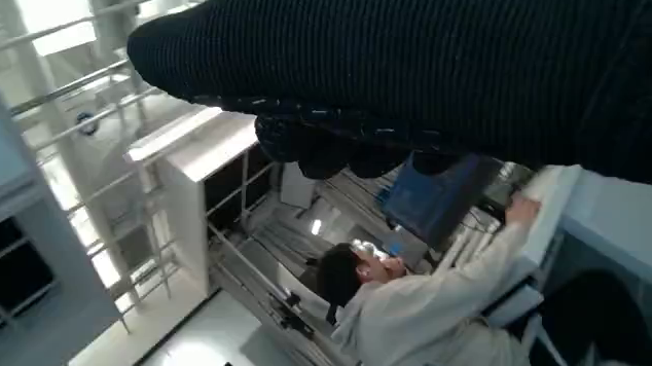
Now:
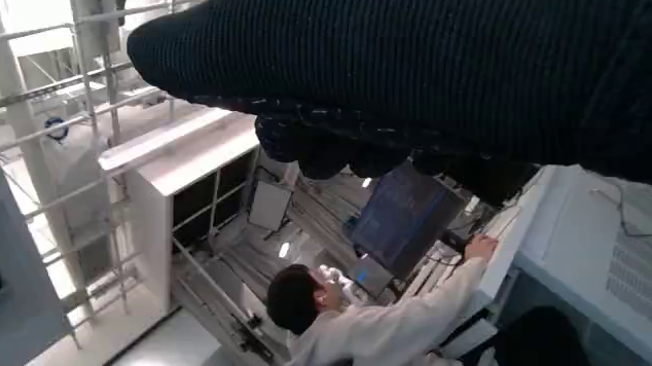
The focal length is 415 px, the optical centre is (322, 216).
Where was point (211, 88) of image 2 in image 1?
on the gripper
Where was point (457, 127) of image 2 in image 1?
on the gripper
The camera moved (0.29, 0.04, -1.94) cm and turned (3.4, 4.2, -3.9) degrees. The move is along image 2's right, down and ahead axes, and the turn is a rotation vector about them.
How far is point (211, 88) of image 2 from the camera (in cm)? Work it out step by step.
Same point in image 1: it moves with the camera, so can't triangulate
Depth ≈ 7.9 cm
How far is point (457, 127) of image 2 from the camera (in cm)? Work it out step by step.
Same point in image 1: it moves with the camera, so can't triangulate
Depth ≈ 6.4 cm
